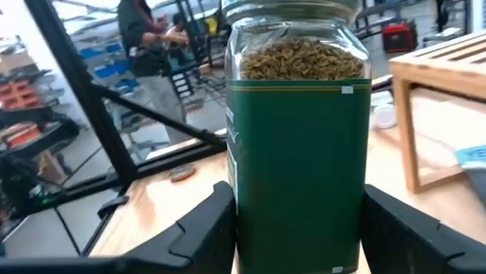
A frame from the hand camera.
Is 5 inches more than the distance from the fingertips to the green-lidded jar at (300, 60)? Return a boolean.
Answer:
True
